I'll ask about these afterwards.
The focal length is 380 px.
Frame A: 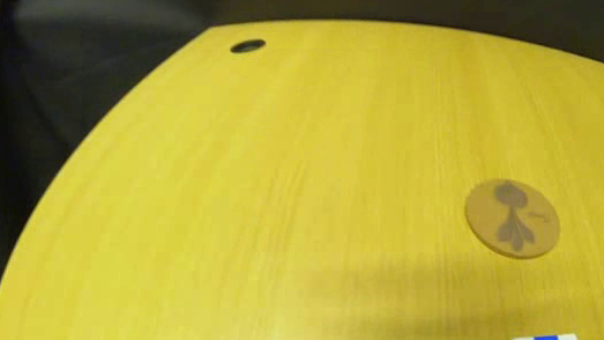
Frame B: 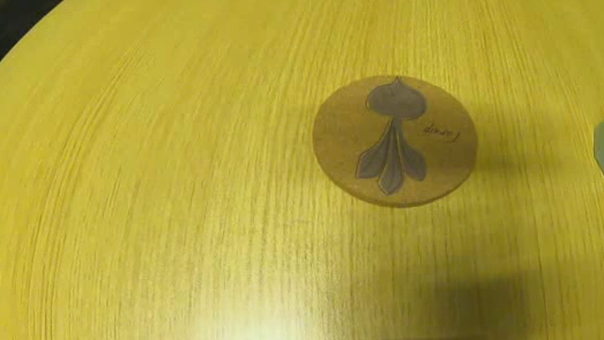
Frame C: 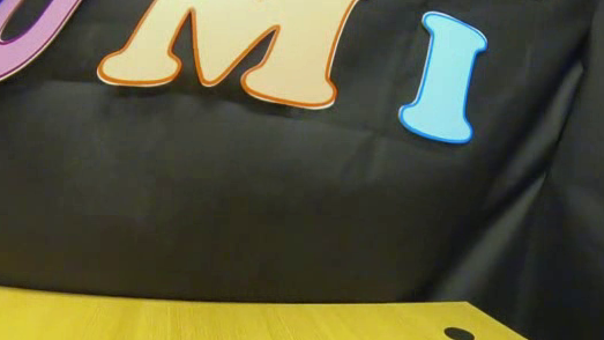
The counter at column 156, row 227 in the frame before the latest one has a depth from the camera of seventeen centimetres.
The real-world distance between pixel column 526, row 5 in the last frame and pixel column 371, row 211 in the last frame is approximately sixty-three centimetres.
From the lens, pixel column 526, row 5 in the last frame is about sixty-six centimetres away.
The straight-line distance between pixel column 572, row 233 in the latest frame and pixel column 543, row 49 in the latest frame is fifty centimetres.
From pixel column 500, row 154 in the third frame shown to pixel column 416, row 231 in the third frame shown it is twenty-six centimetres.
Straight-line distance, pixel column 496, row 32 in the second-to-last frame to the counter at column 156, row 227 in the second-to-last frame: twenty-five centimetres.
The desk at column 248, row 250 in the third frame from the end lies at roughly twenty-eight centimetres from the camera.
